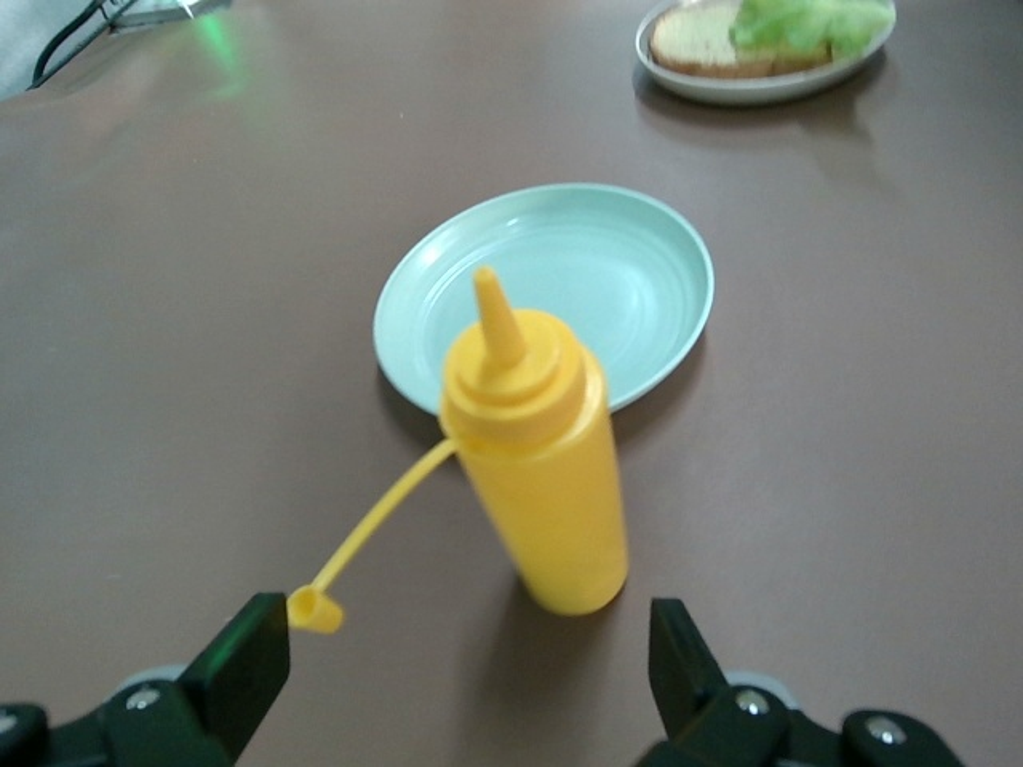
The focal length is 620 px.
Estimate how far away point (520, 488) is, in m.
0.175
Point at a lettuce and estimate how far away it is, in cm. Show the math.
Pixel: (801, 24)
Opposite edges: (731, 29), (883, 29)
Apparent span = 883 - 731 = 152 px
Actual span ≈ 11.0 cm
Depth = focal length · actual span / apparent span = 620 · 11.0 / 152 = 44.9 cm
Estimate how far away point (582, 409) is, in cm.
16.3
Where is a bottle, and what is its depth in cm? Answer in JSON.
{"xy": [523, 400], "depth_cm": 15.6}
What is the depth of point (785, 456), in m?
0.293
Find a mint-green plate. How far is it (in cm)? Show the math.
Pixel: (601, 256)
Opposite edges: (380, 301), (712, 293)
Apparent span = √((712 - 380)² + (301 - 293)²) = 332 px
Actual span ≈ 19.7 cm
Depth = focal length · actual span / apparent span = 620 · 19.7 / 332 = 36.8 cm
